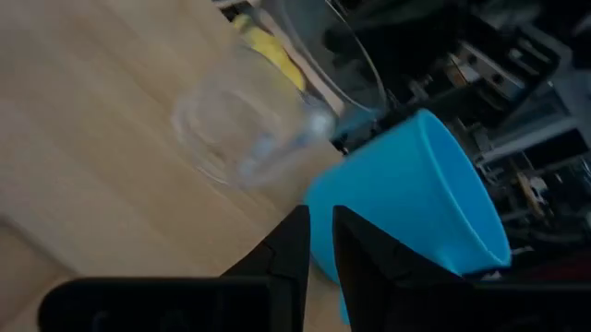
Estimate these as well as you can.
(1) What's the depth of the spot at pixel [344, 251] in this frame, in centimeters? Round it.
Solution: 9 cm.
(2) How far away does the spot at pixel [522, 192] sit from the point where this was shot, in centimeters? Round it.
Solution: Around 434 cm.
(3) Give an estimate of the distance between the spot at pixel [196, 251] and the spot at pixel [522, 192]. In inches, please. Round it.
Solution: About 212 in.
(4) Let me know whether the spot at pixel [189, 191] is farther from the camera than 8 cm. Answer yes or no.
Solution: Yes.
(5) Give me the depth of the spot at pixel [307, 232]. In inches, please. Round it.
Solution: Maybe 3 in.
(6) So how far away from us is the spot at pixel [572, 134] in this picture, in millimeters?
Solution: About 4240 mm.
